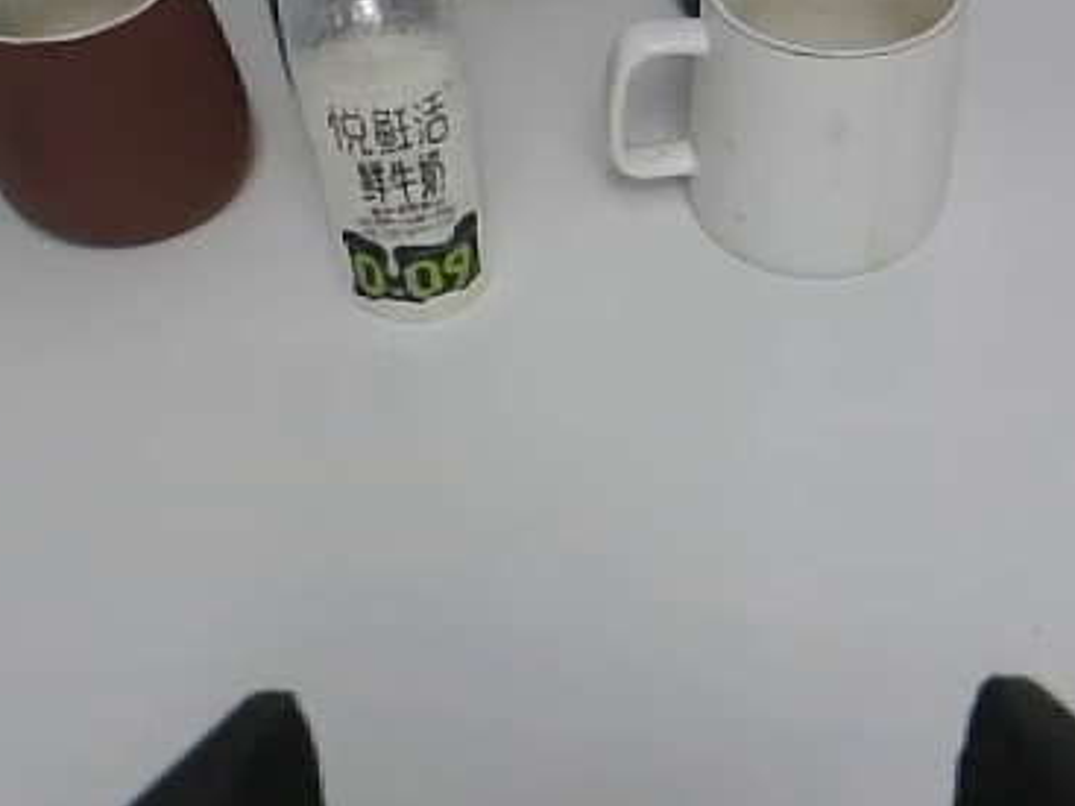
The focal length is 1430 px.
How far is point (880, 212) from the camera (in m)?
0.46
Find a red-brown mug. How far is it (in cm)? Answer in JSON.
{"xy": [98, 83], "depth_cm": 43.9}
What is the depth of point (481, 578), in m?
0.41
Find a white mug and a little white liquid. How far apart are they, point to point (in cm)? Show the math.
White mug: pixel (824, 83), depth ~ 42.6 cm
Little white liquid: pixel (382, 98), depth ~ 40.1 cm
Difference in the image plane ~ 12.6 cm
Depth difference = 42.6 - 40.1 = 2.5 cm
Distance = sqrt(difference in the image plane**2 + depth difference**2) = sqrt(12.6**2 + 2.5**2) = 12.8 cm
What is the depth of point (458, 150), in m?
0.43
